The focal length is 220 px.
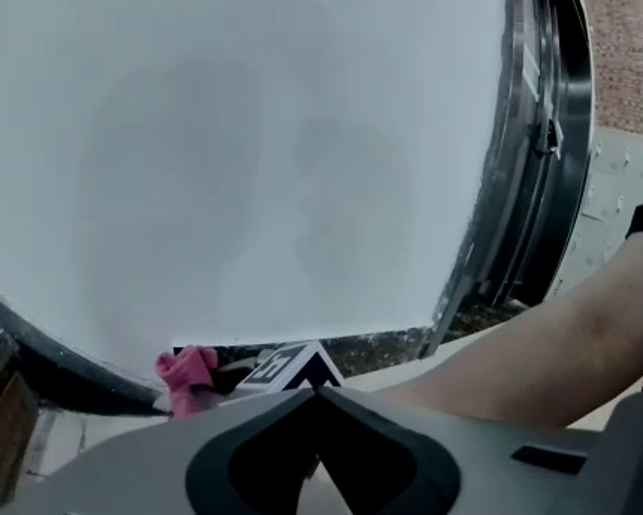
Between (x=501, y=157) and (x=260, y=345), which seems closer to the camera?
(x=260, y=345)

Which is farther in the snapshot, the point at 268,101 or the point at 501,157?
the point at 501,157

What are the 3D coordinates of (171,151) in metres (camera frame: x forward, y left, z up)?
(0.201, 0.158, 0.114)

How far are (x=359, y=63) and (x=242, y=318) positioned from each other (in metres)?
0.40

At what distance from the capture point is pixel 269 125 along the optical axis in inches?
9.35

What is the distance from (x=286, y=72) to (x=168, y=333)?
36.4 cm

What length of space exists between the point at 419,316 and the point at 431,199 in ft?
0.93

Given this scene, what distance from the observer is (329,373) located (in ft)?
0.62

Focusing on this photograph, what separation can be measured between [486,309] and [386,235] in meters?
1.21

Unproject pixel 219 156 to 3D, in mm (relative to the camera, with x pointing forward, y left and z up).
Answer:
(226, 112, 113)

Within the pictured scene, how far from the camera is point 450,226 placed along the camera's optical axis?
46.6 cm

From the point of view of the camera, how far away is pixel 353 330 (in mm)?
424

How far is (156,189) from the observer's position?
0.21m

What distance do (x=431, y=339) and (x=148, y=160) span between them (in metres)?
0.67

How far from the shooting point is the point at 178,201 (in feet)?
0.73

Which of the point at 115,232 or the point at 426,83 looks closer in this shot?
the point at 115,232

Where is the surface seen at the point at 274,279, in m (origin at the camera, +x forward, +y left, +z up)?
(0.313, 0.067, -0.031)

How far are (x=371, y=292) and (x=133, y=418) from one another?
444 mm

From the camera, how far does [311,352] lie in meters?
0.18

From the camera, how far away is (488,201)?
1.512 feet

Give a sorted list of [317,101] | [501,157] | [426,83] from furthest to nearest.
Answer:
[501,157], [426,83], [317,101]

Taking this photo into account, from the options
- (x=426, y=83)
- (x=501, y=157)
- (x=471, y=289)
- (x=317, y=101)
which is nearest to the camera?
(x=317, y=101)

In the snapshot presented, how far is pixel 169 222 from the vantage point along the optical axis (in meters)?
0.23
